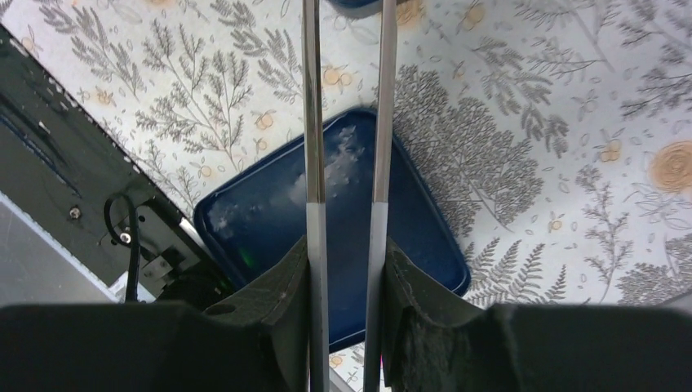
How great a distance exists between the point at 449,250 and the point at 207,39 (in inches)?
9.83

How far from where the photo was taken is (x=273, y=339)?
2.30 inches

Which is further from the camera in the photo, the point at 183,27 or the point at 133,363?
the point at 183,27

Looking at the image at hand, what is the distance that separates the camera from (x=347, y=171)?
28.2 centimetres

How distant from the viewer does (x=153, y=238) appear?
0.31m

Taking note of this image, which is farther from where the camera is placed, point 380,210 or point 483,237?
point 483,237

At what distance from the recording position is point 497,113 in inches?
10.13

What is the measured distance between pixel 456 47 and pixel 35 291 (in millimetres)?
447

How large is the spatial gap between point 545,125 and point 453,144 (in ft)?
0.22

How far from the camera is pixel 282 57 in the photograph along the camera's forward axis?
255 millimetres

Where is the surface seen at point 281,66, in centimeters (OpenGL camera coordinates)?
(-4.9, 9.8, -25.8)

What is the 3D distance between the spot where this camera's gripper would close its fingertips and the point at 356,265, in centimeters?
16.8

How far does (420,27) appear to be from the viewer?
0.24 meters

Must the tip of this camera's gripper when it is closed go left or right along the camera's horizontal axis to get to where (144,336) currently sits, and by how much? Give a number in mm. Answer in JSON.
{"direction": "left", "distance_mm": 18}

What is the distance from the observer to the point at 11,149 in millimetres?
294

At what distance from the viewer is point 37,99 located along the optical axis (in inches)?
11.01

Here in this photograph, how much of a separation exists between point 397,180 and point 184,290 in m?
0.20

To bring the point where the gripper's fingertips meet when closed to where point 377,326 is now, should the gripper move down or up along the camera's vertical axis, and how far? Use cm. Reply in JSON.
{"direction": "down", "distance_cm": 2.1}

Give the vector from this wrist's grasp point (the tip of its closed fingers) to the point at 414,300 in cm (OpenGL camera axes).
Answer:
(1.5, -0.4, 7.0)

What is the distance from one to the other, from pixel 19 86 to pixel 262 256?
234mm

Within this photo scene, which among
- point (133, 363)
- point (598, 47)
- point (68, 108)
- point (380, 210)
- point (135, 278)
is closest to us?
point (133, 363)

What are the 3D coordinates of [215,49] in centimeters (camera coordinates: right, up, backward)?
(-9.8, 11.0, -25.7)

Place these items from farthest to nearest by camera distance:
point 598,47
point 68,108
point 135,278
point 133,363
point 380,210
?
point 135,278
point 68,108
point 598,47
point 380,210
point 133,363

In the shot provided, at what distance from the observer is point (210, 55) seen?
25.9 centimetres

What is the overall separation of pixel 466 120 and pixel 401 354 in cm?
22.2

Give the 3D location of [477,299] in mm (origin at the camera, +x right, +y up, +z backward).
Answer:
(115, -89, -316)
